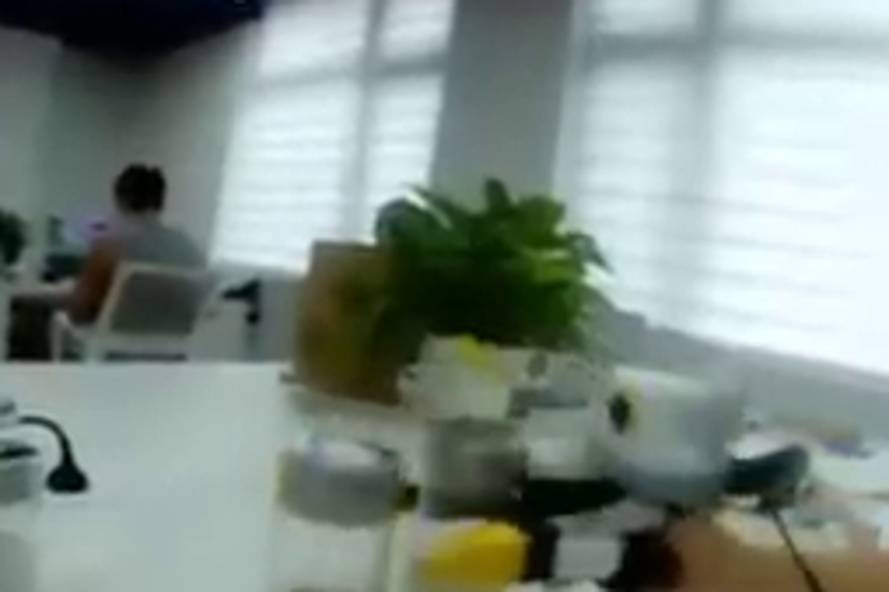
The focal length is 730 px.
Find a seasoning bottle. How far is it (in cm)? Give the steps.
Location: (327, 544)
Edge pixels: (271, 573), (386, 586)
Size in pixels = √((386 − 271)² + (586 − 573)²) = 116 px
Physical size ≈ 5.1 cm
Distance from the camera = focal length × physical size ÷ size in pixels = 730 × 5.1 ÷ 116 = 32.1 cm
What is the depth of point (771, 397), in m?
2.21
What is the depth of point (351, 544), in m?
0.30
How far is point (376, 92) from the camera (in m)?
3.51
